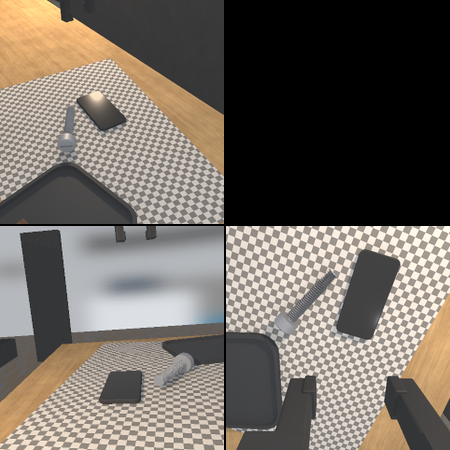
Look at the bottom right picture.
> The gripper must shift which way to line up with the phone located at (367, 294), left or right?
Right.
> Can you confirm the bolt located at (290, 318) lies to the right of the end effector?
No.
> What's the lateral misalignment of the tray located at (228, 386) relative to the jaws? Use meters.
Left 0.212 meters.
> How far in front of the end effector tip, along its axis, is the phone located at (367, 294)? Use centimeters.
25.2 centimeters.
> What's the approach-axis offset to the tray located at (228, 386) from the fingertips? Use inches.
10.1 inches.
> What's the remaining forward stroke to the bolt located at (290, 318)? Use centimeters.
23.7 centimeters.
